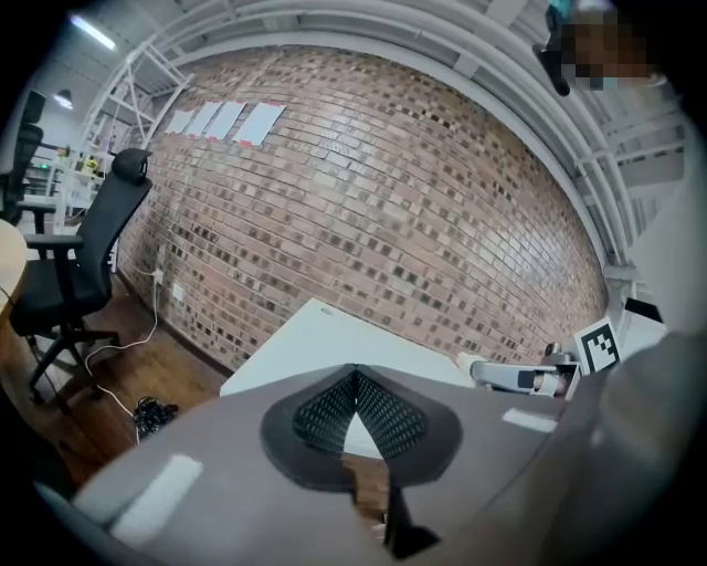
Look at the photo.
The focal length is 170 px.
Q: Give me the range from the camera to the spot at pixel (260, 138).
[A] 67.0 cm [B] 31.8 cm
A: [A] 67.0 cm
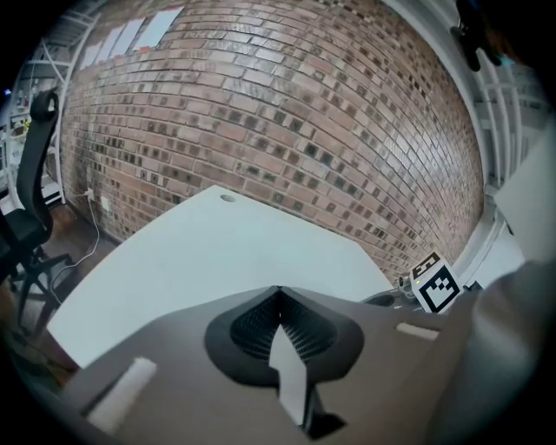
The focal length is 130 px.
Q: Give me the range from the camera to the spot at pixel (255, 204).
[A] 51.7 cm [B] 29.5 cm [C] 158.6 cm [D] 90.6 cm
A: [A] 51.7 cm
